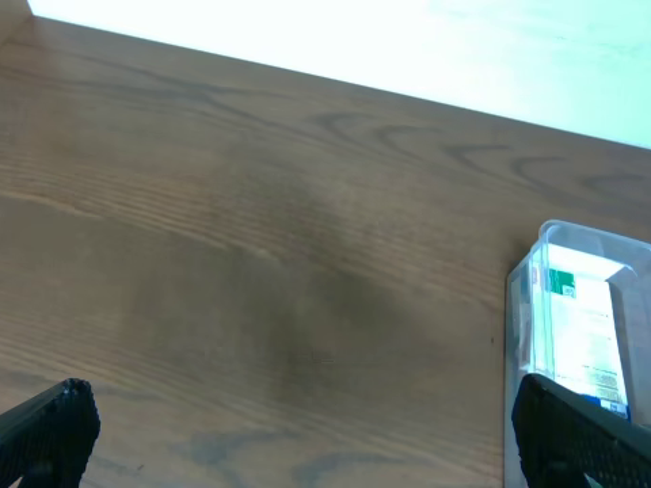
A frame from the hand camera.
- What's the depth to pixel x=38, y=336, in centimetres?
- Depth: 43.3 centimetres.
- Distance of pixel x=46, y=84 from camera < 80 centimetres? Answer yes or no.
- yes
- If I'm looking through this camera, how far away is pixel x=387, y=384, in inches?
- It's about 18.2 inches away.
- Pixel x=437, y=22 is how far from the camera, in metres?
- The camera is 0.602 metres from pixel x=437, y=22.
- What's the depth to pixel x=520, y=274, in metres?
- Maybe 0.515 metres.
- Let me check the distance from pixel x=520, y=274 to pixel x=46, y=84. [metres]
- Roughly 0.691 metres.
